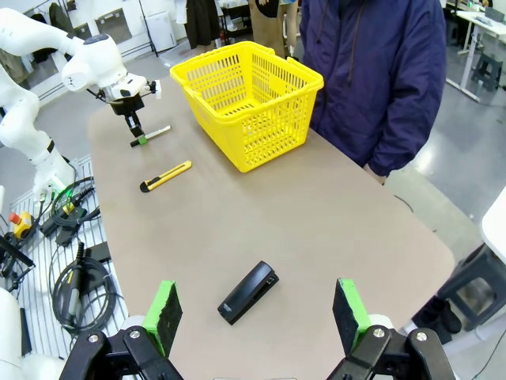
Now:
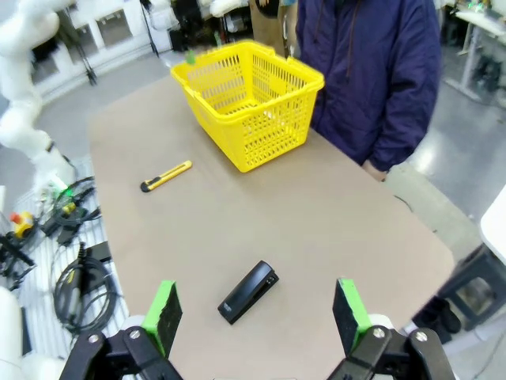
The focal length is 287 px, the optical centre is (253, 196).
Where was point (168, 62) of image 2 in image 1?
[167, 61]
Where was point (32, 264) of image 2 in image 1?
[30, 264]
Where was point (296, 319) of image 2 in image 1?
[297, 319]
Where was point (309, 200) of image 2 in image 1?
[309, 200]
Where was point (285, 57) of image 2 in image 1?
[285, 56]
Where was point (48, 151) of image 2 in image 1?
[48, 152]
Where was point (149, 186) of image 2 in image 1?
[148, 186]
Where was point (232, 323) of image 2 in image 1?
[231, 323]
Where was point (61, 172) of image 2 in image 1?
[60, 172]
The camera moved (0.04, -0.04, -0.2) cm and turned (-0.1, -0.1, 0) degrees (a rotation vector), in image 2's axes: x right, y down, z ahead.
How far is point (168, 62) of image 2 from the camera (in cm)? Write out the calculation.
Same point in image 1: (167, 61)
Lens distortion: too large to triangulate
Depth ≈ 338.8 cm
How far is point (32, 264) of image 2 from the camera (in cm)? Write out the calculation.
Same point in image 1: (30, 264)
Lens distortion: too large to triangulate
Depth ≈ 64.3 cm
